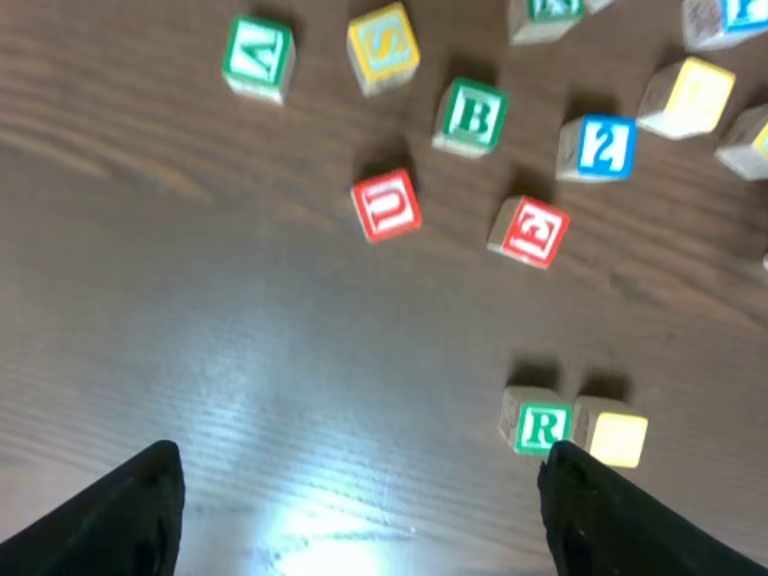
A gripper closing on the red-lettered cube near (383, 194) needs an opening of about 3 cm.
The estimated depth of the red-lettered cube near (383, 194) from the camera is 27 cm.
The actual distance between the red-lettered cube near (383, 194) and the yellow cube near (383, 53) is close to 7 cm.
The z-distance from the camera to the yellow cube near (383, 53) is 26 cm.
